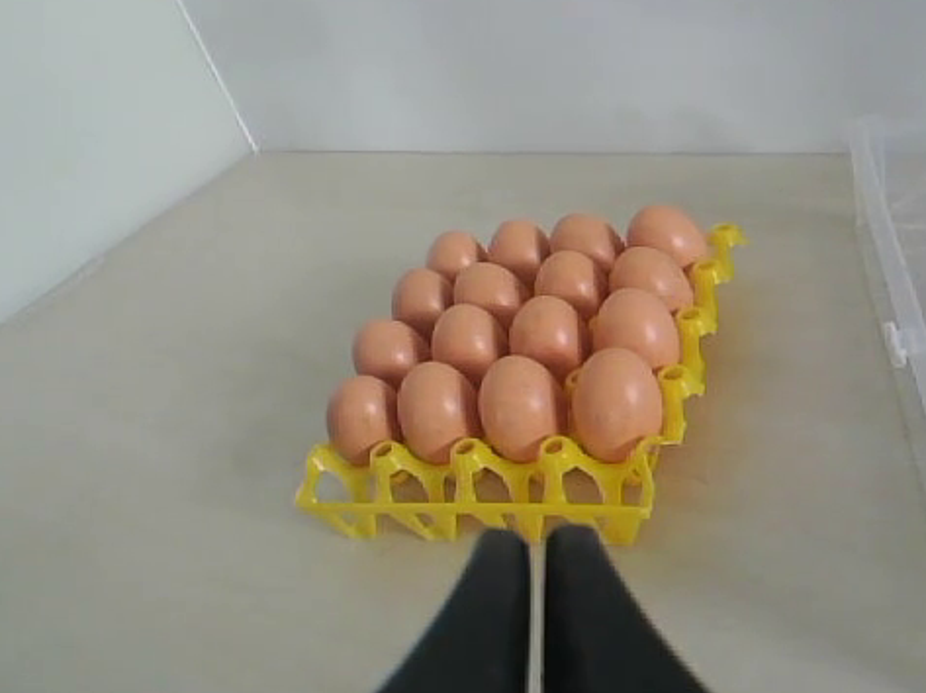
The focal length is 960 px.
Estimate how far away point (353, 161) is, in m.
1.02
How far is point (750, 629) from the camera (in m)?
0.40
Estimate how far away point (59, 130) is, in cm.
92.9
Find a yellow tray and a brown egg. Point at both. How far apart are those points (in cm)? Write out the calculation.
Yellow tray: at (425, 496), depth: about 49.6 cm
Brown egg: at (617, 402), depth: about 45.0 cm
Gap in the image plane: about 10.8 cm
Depth gap = 49.6 - 45.0 = 4.6 cm
Distance = sqrt(gap in the image plane^2 + depth gap^2) = sqrt(10.8^2 + 4.6^2) = 11.7 cm
